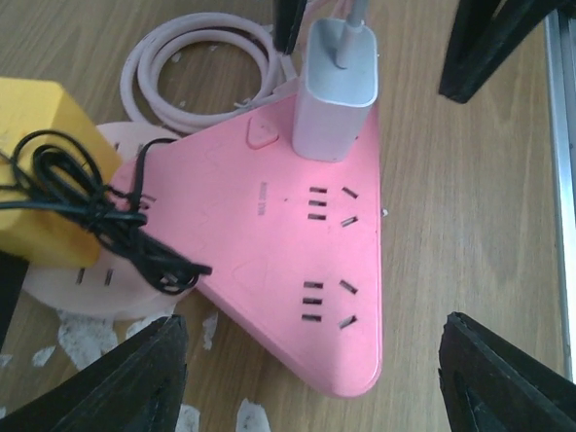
- Hand placement for shoving the yellow cube socket toward the gripper: right or left side of it, from the camera's view?
- Left.
- Consider two statements: the yellow cube socket is to the right of the white charger plug, and the yellow cube socket is to the left of the white charger plug. Which statement holds, the second claim or the first claim?
- The second claim.
